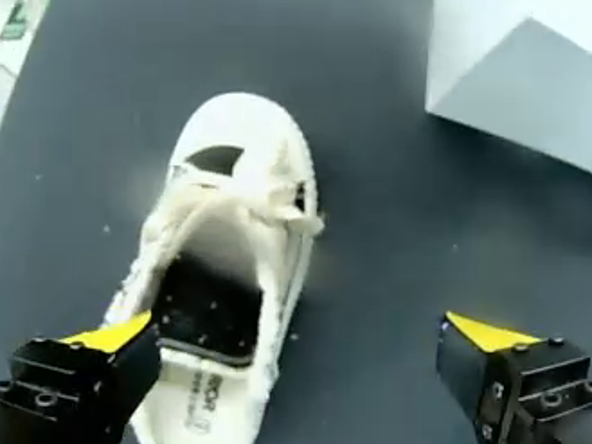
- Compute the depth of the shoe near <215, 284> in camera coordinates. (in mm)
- 196 millimeters
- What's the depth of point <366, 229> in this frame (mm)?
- 273 millimeters
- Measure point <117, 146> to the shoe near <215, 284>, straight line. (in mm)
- 143 millimeters
